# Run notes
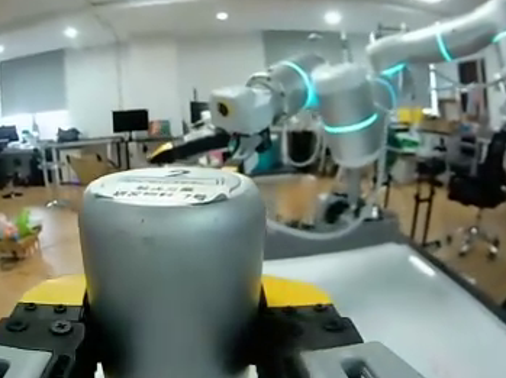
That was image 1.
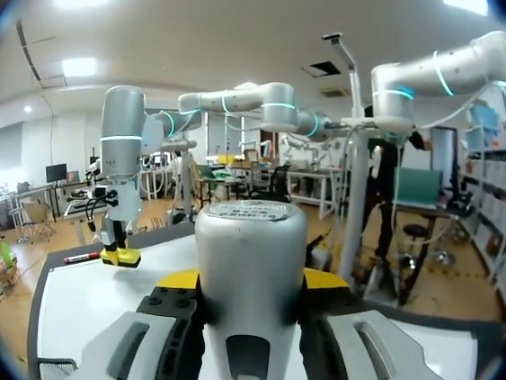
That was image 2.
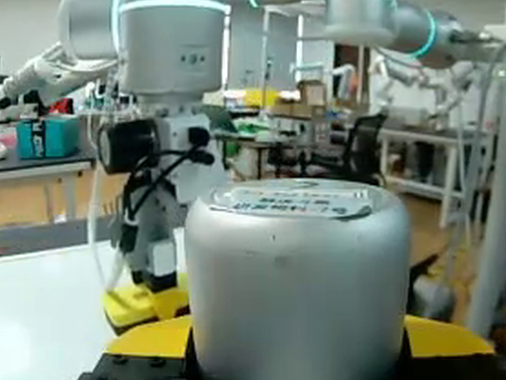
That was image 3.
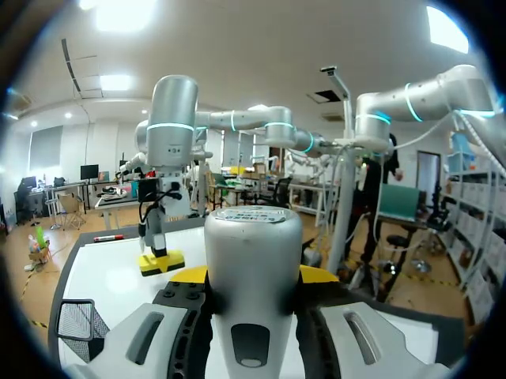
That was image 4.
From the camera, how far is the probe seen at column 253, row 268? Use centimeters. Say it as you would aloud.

six centimetres

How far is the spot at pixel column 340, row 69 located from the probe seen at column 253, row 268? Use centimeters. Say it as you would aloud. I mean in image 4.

two hundred eighty centimetres

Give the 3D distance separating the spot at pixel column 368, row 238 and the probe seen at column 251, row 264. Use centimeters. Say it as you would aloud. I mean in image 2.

two hundred fifty-five centimetres

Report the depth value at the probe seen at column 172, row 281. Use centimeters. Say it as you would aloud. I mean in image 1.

seven centimetres

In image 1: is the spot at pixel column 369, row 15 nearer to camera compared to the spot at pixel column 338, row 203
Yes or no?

no

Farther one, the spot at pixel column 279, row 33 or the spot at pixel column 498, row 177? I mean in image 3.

the spot at pixel column 279, row 33

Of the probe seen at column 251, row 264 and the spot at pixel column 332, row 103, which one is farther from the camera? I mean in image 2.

the spot at pixel column 332, row 103

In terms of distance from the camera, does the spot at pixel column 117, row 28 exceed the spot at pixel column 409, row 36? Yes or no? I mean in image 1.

yes

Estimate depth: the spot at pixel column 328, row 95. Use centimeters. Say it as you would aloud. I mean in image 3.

four hundred thirty-five centimetres

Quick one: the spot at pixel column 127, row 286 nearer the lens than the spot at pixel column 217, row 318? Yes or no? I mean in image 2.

no

